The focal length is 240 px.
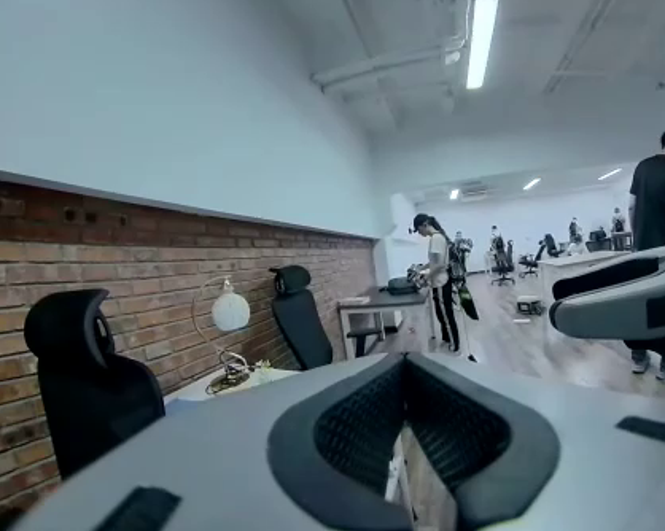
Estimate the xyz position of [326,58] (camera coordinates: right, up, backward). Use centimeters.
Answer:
(-16.9, 192.5, -185.3)

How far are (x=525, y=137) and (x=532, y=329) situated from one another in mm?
2664

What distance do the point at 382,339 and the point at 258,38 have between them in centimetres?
329.8

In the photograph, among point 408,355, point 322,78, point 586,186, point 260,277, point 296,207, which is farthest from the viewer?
point 586,186

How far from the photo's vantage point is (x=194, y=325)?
992 millimetres

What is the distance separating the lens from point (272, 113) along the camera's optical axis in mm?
1344

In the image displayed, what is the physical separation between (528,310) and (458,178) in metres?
2.182

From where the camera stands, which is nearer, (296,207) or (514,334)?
(296,207)

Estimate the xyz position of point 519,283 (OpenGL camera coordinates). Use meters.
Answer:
(4.074, -0.506, -4.325)

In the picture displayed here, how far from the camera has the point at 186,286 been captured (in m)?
1.012

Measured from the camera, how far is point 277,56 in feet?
4.350

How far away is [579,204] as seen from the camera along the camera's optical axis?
11.301 ft

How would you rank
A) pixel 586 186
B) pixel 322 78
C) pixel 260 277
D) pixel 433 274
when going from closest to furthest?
pixel 260 277 < pixel 322 78 < pixel 433 274 < pixel 586 186

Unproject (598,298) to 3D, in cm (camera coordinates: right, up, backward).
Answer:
(15.3, -2.5, -8.8)

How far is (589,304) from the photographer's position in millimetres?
92

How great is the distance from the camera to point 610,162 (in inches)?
70.03

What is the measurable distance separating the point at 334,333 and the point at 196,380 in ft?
4.259

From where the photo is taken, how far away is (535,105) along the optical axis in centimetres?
218.0

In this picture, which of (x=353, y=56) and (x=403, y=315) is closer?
(x=353, y=56)

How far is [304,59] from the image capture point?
1638 millimetres

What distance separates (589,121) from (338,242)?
3.986 m

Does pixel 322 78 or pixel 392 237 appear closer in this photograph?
pixel 322 78

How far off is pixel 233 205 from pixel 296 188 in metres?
0.570
